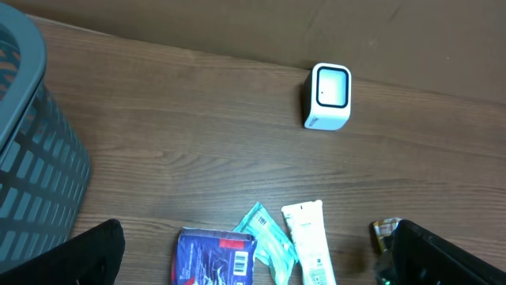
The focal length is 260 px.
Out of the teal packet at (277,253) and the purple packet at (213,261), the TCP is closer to the purple packet.
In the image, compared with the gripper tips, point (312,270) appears lower.
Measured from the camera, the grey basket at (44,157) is 27.8 cm away.
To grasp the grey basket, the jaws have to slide left.
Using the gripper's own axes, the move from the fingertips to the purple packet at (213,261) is 5.9 cm to the left, 25.0 cm down and 19.1 cm forward.
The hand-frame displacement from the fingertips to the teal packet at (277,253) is 3.9 cm to the right, 28.6 cm down and 23.7 cm forward.
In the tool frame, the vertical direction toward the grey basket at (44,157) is down.
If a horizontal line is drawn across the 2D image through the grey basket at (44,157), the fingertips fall below it.
